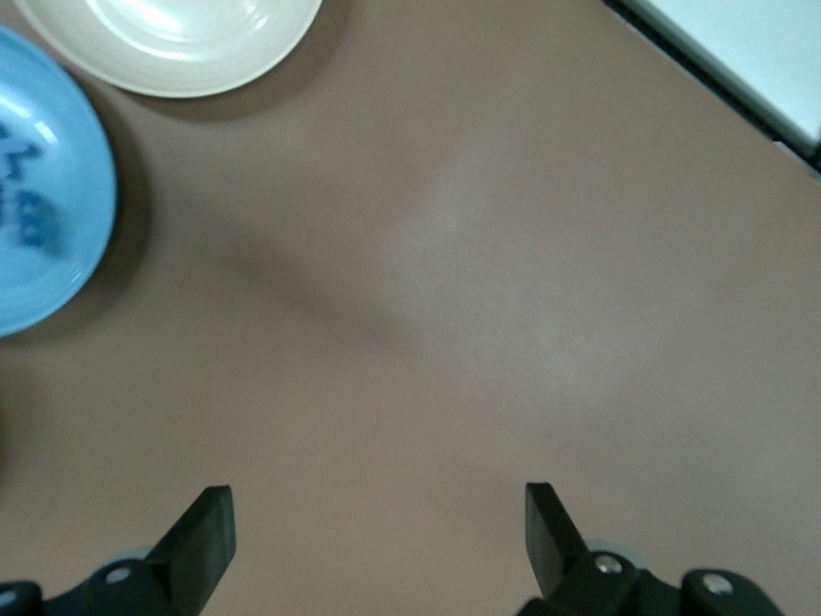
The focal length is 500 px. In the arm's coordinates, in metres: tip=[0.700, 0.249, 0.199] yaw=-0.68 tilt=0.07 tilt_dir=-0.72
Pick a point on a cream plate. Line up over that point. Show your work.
Cream plate: at (158, 48)
Going straight down, the gripper lands at: (377, 359)
Offset right in the picture ≈ -0.137 m
Offset up in the picture ≈ 0.213 m
Picture right, in the arm's axes = (cos(yaw), sin(yaw)) = (cos(-0.68), sin(-0.68)) = (0.778, -0.629)
Picture up, in the arm's axes = (-sin(yaw), cos(yaw)) = (0.629, 0.778)
Move = offset right × picture right + offset up × picture up = -0.137 × (0.778, -0.629) + 0.213 × (0.629, 0.778) = (0.027, 0.252) m
Target = tip + move = (0.700, 0.249) + (0.027, 0.252) = (0.727, 0.501) m
Length of the move = √(0.027² + 0.252²) = 0.253 m
Lined up to begin with (within 0.02 m)? 0.253 ≥ 0.02, so no
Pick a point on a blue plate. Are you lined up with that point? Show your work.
Blue plate: at (58, 182)
Going straight down, the gripper lands at: (377, 359)
Offset right in the picture ≈ -0.208 m
Offset up in the picture ≈ 0.127 m
Picture right, in the arm's axes = (cos(yaw), sin(yaw)) = (cos(-0.68), sin(-0.68)) = (0.778, -0.629)
Picture up, in the arm's axes = (-sin(yaw), cos(yaw)) = (0.629, 0.778)
Move = offset right × picture right + offset up × picture up = -0.208 × (0.778, -0.629) + 0.127 × (0.629, 0.778) = (-0.082, 0.230) m
Target = tip + move = (0.700, 0.249) + (-0.082, 0.230) = (0.618, 0.479) m
Length of the move = √((-0.082)² + 0.230²) = 0.244 m
Lined up (within 0.02 m)? 0.244 ≥ 0.02, so no
